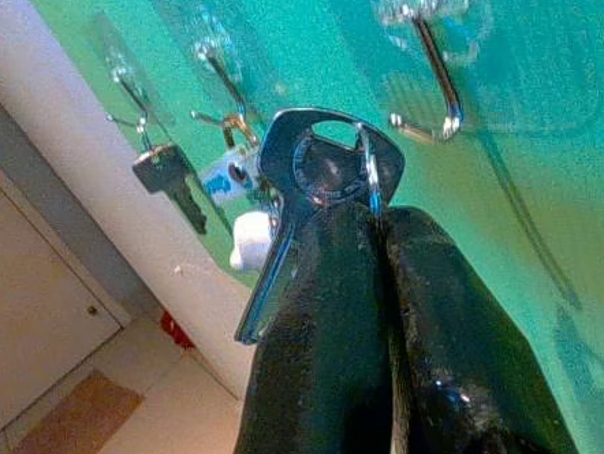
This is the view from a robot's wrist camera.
The spot at 366,10 is how far from the camera, in centimetres? Roughly is fine. -> About 11 centimetres.
Estimate the depth separation of the spot at 437,153 relative to the spot at 313,349. (Unit: centimetres) Roughly is fine. -> by 6 centimetres
What depth would a depth sensor at the camera report for the spot at 386,8, in centimetres? Roughly is fine. -> Approximately 11 centimetres.
What's the z-distance of the spot at 440,341 from the camera, in centimetres? Roughly is fine. -> 7 centimetres or so.
Can you tell how far the spot at 392,328 is from the camera, in centimetres? Roughly is fine. -> Around 8 centimetres.
I want to know how far the spot at 372,8 is from the camera. (Unit: centimetres) Roughly is fine. -> That's 11 centimetres.
